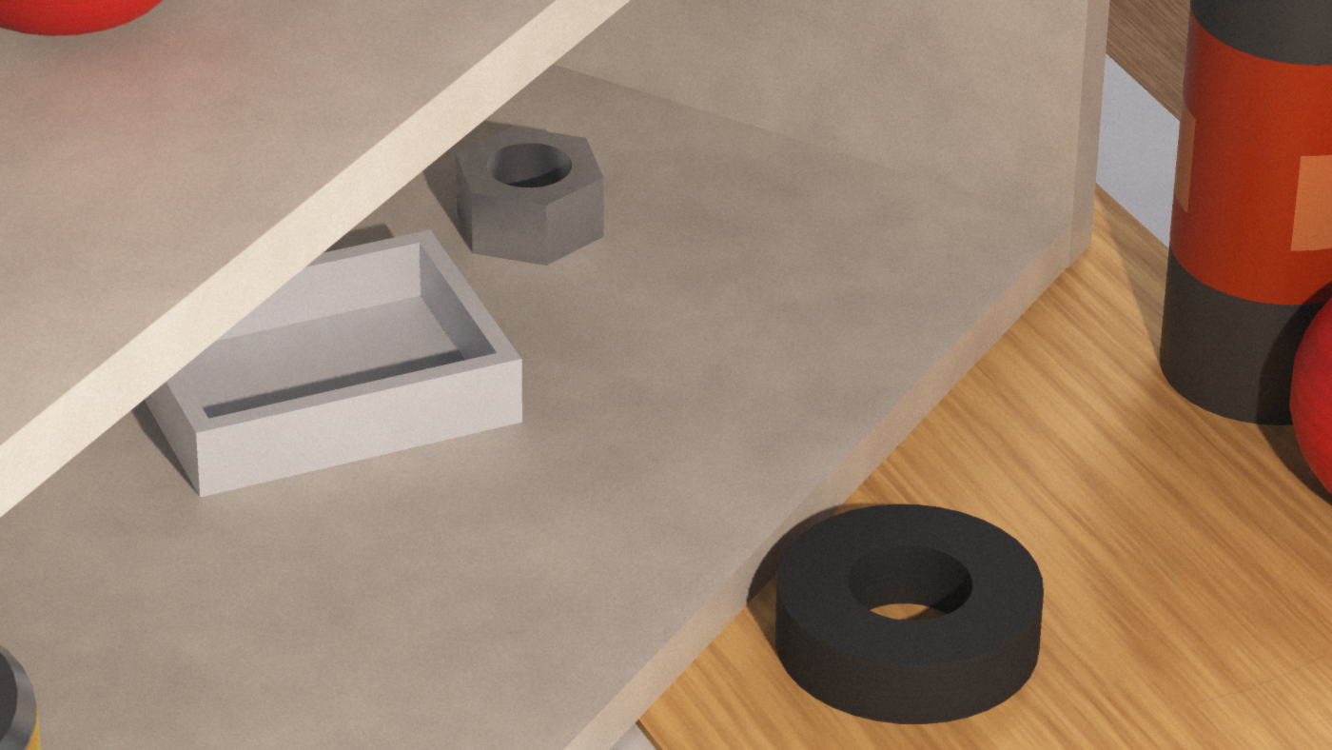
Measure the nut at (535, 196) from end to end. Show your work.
Physical size ≈ 4.2 cm
Edge pixels: (457, 196), (602, 196)
Apparent size = 602 - 457 = 145 px
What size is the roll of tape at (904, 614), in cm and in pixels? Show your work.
Physical size ≈ 6.7 cm
Edge pixels: (775, 614), (1041, 614)
Apparent size = 1041 - 775 = 266 px
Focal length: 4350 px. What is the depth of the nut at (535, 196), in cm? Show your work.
Distance = focal length * physical size / apparent size = 4350 * 4.2 / 145 = 126.0 cm
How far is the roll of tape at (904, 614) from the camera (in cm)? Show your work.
Distance = focal length * physical size / apparent size = 4350 * 6.7 / 266 = 109.6 cm
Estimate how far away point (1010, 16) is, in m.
1.24
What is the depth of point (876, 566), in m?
1.13
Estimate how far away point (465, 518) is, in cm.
114.0
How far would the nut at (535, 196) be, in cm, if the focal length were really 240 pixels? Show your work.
Distance = focal length * physical size / apparent size = 240 * 4.2 / 145 = 7.0 cm
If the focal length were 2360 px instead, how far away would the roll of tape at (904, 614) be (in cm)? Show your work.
Distance = focal length * physical size / apparent size = 2360 * 6.7 / 266 = 59.4 cm
